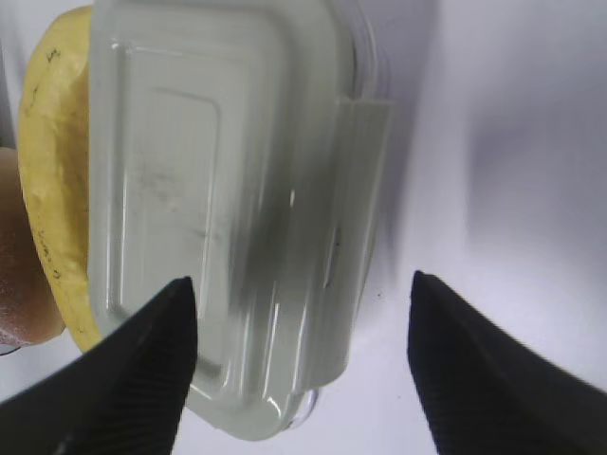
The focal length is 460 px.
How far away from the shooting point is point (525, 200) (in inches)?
6.07

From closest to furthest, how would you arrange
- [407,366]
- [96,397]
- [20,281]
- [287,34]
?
[96,397]
[287,34]
[407,366]
[20,281]

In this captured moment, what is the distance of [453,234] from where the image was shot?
0.17m

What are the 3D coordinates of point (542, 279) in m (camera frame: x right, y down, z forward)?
(0.079, 0.023, 0.156)

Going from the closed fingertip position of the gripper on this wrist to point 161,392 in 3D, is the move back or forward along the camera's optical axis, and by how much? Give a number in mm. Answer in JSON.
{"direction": "back", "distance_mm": 27}

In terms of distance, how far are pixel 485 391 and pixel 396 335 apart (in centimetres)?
11.4

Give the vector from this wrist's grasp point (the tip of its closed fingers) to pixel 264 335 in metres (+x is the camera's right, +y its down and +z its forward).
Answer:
(-0.012, 0.016, 0.032)

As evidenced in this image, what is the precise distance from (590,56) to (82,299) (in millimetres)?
246

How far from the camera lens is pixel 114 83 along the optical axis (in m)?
0.17

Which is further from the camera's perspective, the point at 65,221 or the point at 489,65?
the point at 65,221

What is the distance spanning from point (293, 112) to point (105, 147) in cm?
8.2

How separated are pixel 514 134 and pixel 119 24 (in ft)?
0.45

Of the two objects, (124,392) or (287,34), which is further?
(287,34)

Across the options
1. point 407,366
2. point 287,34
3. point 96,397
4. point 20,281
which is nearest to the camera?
point 96,397

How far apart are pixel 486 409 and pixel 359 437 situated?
0.15 meters

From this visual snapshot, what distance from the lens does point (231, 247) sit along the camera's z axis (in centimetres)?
14.8

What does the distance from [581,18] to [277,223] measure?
108mm

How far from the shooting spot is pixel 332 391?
0.694ft

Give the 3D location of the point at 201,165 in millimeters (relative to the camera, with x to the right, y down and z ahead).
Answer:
(-33, -14, 149)

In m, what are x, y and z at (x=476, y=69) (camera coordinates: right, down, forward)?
(0.056, -0.046, 0.155)

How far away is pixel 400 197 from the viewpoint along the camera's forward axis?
0.581ft

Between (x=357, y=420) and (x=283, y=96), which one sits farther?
(x=357, y=420)

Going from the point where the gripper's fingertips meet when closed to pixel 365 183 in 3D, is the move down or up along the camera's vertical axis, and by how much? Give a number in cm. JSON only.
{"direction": "up", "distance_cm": 3.4}

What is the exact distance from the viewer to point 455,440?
0.298 ft

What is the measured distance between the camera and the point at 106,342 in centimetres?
8.6

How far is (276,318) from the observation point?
0.493 feet

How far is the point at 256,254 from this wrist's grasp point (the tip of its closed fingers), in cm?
3.0
